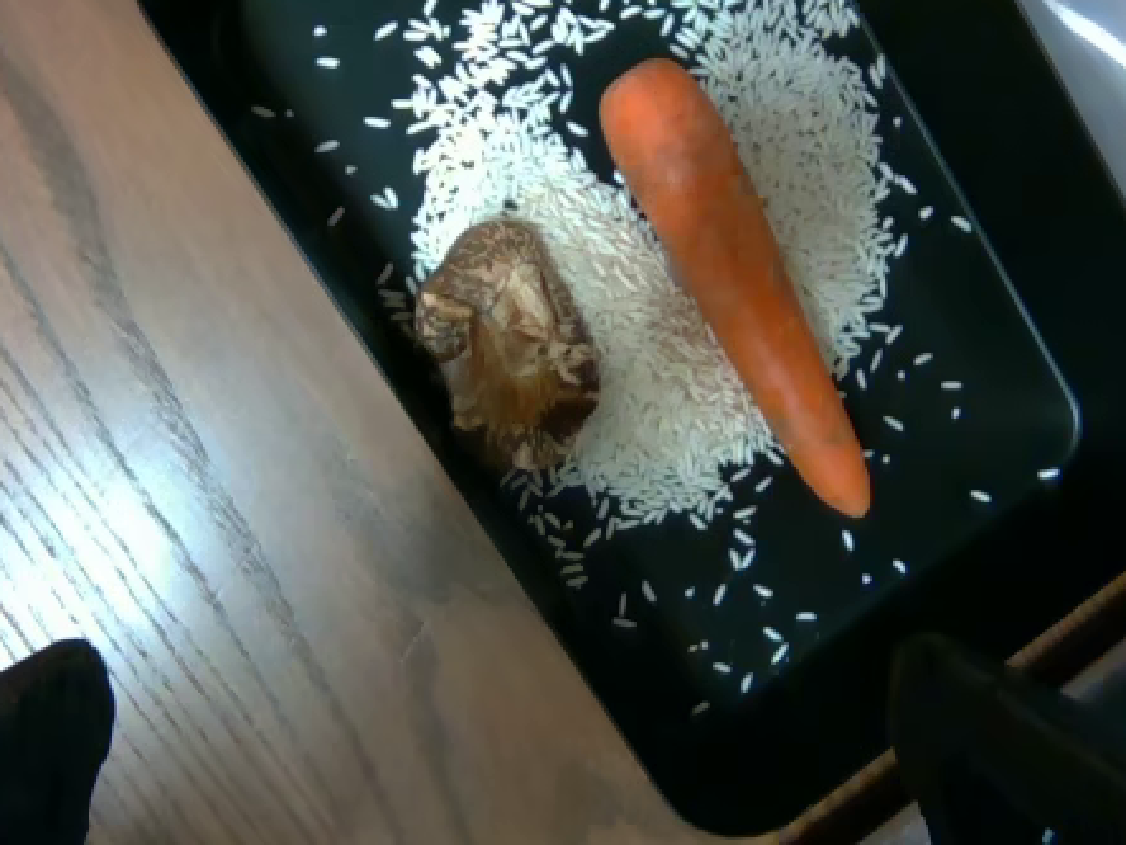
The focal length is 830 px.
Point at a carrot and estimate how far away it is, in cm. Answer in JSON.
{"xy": [665, 133], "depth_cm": 20.7}
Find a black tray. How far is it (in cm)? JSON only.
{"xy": [1038, 310], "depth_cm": 25.1}
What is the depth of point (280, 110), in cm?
22.1
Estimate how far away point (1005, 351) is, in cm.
25.5
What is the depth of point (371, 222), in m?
0.23
